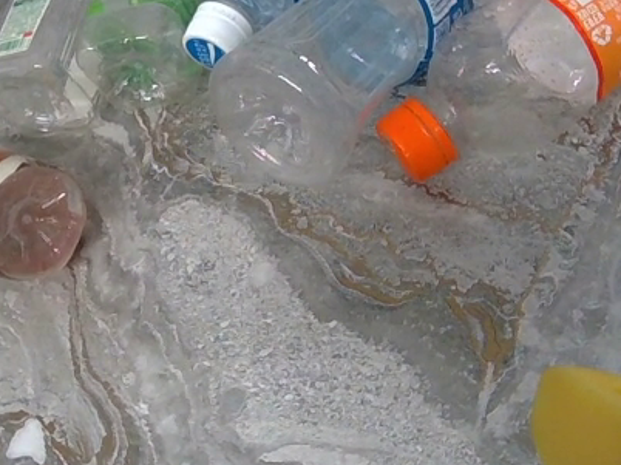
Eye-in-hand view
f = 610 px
Q1. To get to the brown bottle at pixel 6,210 in this view, which way must the blue-labelled bottle at pixel 295,95 slide, left or right?
A1. Left.

Q2. To land on the blue-labelled bottle at pixel 295,95, should the brown bottle at pixel 6,210 move up or down on screen?
A2. Up.

